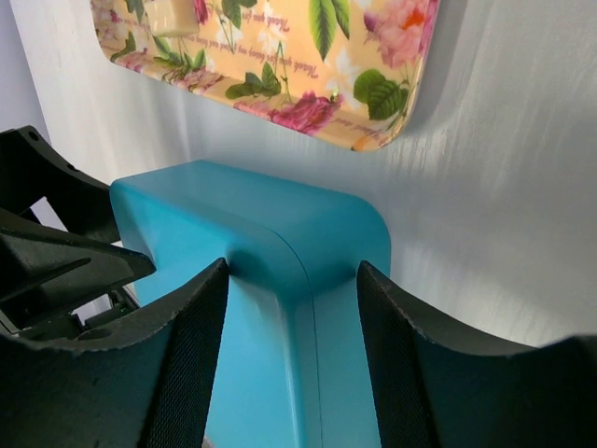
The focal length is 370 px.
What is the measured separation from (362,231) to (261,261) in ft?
0.156

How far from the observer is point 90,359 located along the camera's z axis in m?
0.050

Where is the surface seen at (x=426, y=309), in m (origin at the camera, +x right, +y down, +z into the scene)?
(0.033, 0.022, 0.095)

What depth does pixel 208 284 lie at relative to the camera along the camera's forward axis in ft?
0.377

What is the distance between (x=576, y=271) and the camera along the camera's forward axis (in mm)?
115

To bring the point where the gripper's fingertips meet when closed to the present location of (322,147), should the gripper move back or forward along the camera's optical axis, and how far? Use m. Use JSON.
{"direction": "forward", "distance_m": 0.029}

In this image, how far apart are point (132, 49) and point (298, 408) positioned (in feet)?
0.942

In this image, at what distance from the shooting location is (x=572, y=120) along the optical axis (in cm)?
10.4

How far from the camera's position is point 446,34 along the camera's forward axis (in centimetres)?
12.1

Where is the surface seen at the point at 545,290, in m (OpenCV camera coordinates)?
(0.084, 0.023, 0.124)

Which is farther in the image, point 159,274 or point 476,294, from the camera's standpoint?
point 159,274

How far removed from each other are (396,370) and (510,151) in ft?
0.262

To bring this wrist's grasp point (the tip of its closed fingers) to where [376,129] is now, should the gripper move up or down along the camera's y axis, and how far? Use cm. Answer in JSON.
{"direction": "up", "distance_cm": 5.5}

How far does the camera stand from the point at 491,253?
0.134 m

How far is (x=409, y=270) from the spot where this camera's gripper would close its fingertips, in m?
0.054

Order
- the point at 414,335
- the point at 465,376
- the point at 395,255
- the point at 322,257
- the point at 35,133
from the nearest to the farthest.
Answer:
the point at 465,376 < the point at 414,335 < the point at 322,257 < the point at 395,255 < the point at 35,133

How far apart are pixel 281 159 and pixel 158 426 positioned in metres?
0.151

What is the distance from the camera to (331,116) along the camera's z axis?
0.159m

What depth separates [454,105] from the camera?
0.126 m

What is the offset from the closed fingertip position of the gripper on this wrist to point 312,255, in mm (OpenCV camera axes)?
(7, -6, -11)

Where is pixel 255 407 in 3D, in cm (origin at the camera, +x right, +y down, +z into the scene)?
(-2.2, 8.8, 17.5)

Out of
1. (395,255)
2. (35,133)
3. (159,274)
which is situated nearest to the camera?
(395,255)

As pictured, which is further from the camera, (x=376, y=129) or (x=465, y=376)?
(x=376, y=129)

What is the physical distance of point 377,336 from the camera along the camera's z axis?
0.370ft

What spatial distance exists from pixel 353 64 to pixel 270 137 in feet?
0.227

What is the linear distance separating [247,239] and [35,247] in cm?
13.6

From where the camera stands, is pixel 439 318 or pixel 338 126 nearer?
pixel 439 318
